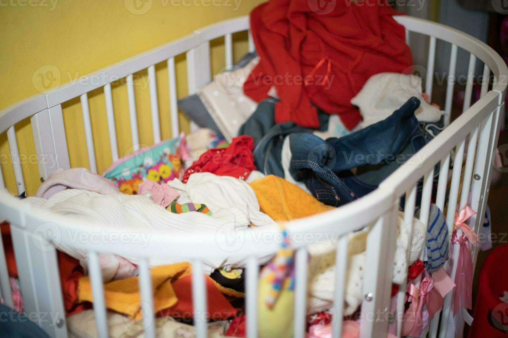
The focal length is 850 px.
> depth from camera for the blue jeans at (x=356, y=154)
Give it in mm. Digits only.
1978
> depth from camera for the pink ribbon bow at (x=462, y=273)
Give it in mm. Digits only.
2005
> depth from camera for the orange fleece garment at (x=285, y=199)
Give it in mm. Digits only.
1941
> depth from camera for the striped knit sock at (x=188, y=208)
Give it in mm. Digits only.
1856
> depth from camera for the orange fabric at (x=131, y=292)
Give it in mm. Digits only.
1602
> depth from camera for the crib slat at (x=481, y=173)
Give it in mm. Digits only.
1970
